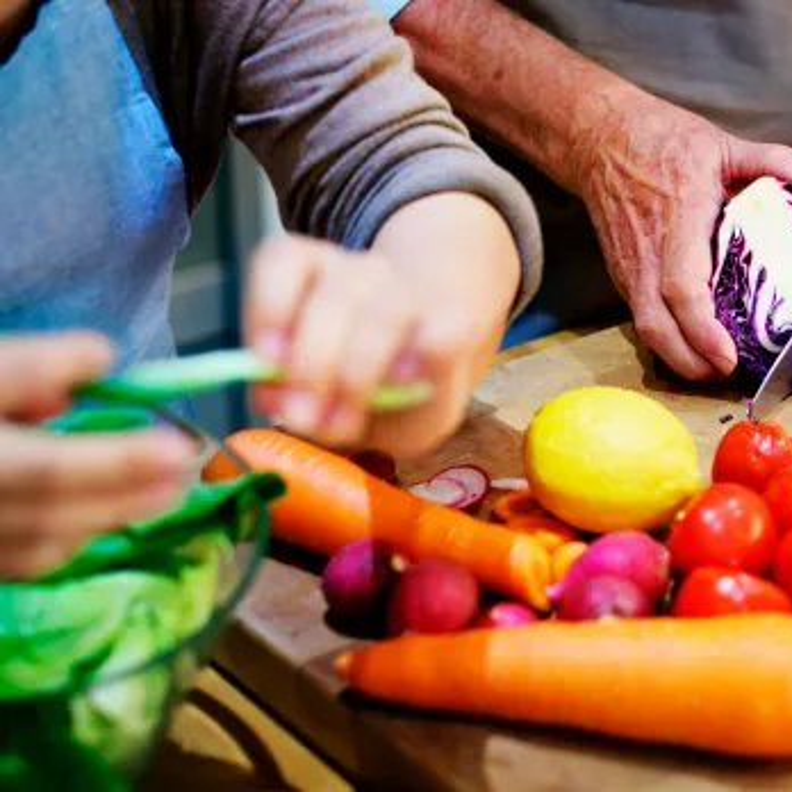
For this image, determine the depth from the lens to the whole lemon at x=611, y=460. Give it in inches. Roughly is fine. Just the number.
38

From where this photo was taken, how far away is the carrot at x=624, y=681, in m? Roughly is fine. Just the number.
0.86

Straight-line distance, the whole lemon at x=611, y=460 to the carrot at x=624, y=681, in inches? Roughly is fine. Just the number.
5

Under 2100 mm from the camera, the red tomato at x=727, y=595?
Yes.

